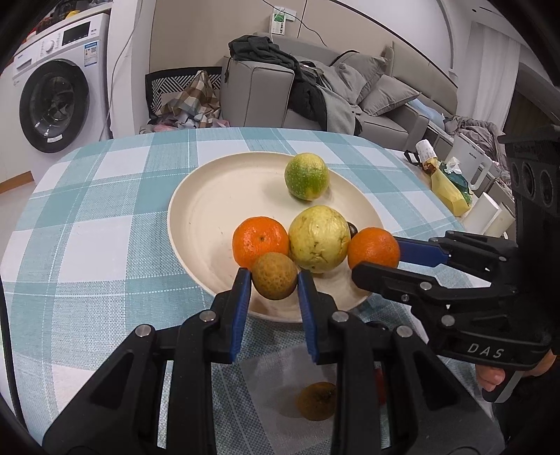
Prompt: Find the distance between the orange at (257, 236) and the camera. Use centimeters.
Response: 14.4cm, roughly.

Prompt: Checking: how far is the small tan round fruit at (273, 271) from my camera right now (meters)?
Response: Maybe 0.116m.

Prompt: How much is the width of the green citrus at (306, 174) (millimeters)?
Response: roughly 45mm

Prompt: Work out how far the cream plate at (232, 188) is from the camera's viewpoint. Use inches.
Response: The camera is 8.8in from the cream plate at (232, 188).

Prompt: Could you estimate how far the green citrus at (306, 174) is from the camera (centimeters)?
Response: Roughly 20.4cm.

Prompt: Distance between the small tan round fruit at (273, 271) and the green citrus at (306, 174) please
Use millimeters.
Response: That's roughly 118mm.

